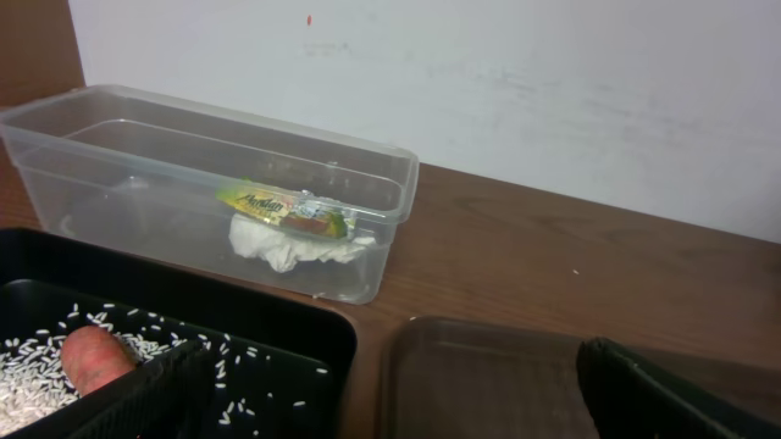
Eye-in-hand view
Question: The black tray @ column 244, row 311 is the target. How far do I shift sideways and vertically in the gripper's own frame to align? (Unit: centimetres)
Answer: left by 10.2, then down by 10.4

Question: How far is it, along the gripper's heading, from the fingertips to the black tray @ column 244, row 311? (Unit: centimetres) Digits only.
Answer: 14.5

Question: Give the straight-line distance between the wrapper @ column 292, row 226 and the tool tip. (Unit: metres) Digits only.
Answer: 0.209

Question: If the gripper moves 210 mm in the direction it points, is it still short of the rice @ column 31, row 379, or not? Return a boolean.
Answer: False

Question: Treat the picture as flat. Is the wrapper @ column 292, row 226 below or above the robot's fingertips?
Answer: Above

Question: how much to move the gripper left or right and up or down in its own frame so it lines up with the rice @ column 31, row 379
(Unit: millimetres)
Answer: left by 209, then down by 110

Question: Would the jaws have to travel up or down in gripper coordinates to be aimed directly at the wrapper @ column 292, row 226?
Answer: down

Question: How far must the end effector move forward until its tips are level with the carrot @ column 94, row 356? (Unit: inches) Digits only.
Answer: 3.6

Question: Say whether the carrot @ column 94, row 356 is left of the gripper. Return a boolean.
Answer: True

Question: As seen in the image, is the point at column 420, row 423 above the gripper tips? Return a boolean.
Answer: False

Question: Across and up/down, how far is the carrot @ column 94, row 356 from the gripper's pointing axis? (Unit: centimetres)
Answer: left by 16.5, then down by 9.1

